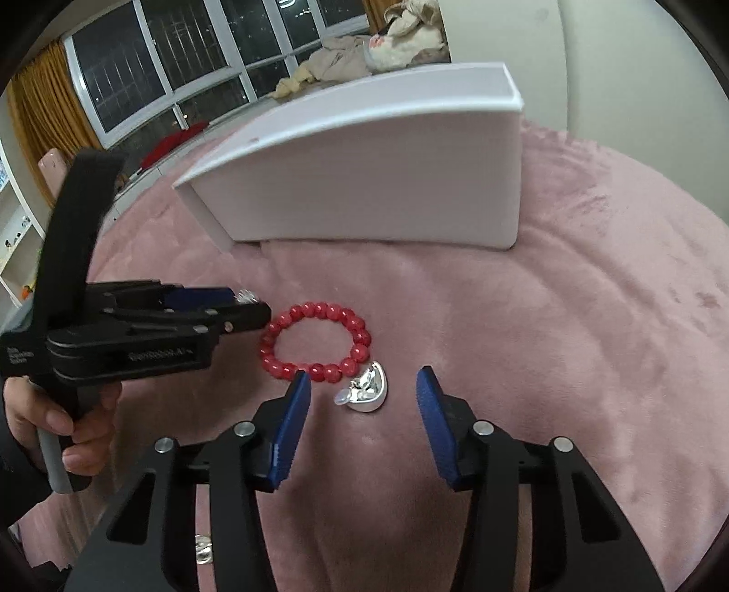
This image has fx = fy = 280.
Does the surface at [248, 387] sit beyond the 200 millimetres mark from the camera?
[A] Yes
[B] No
[B] No
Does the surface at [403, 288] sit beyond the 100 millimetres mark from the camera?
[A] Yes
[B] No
[A] Yes
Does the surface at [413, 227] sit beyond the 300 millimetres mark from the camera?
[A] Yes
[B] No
[B] No
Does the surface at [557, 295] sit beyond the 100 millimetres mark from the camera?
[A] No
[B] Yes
[B] Yes
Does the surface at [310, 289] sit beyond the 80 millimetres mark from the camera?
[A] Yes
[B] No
[A] Yes
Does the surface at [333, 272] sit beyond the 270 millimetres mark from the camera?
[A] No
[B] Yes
[A] No
